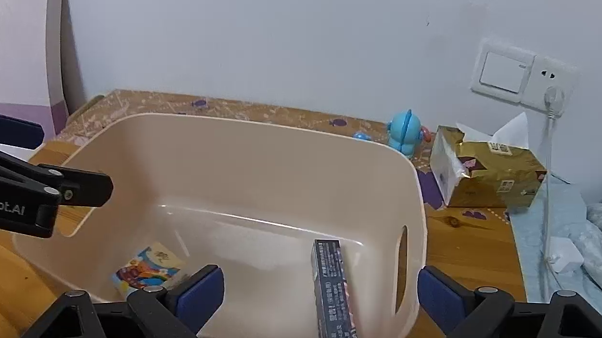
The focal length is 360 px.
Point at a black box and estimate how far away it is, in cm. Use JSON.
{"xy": [332, 300], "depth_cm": 29.3}
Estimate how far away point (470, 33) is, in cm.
47.0
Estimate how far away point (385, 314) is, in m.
0.272
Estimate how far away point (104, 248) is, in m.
0.311
